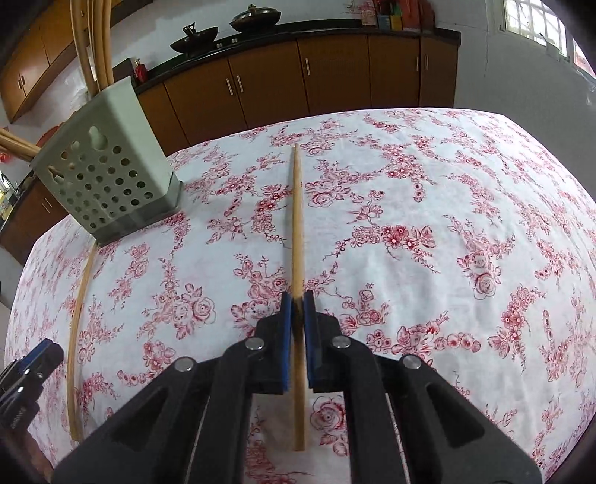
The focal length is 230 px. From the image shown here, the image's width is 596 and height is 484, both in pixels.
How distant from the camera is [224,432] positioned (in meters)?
0.038

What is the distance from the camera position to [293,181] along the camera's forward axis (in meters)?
0.202

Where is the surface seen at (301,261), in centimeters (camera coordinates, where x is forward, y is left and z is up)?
(14.6, -0.3, -1.2)

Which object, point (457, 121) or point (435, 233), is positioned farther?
point (457, 121)

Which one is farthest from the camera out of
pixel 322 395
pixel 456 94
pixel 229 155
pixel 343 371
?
pixel 456 94

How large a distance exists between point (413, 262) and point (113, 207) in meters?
0.269

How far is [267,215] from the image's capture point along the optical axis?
7.14 inches

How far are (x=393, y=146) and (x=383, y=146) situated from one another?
12 millimetres

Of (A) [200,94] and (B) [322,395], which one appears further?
(A) [200,94]

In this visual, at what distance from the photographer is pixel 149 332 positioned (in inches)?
5.11

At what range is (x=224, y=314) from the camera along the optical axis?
0.134 metres

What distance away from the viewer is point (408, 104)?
1221mm

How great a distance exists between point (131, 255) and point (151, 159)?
0.094m

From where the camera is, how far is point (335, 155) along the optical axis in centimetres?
22.3

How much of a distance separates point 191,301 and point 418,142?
11.09 inches

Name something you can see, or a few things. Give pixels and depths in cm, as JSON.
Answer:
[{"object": "table", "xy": [447, 223], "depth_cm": 14.8}]

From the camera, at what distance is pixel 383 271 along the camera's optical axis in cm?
13.5

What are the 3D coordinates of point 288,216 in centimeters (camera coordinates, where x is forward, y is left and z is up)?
(17.7, 0.6, 2.1)
